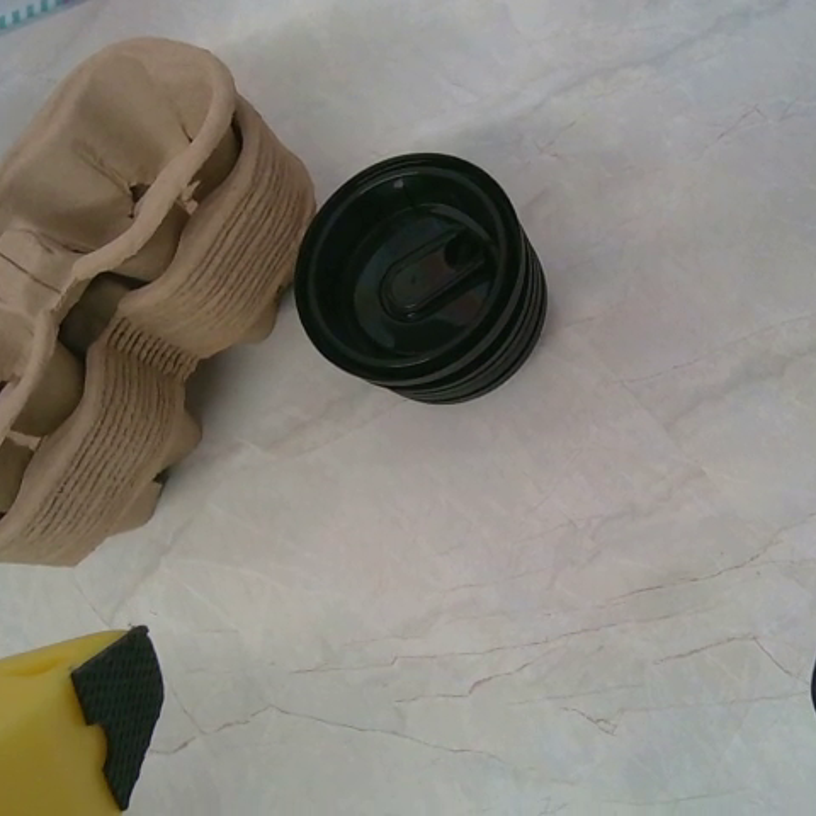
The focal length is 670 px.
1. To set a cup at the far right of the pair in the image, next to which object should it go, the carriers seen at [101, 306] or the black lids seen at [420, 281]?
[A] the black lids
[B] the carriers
A
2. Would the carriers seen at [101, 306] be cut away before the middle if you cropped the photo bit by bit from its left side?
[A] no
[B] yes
B
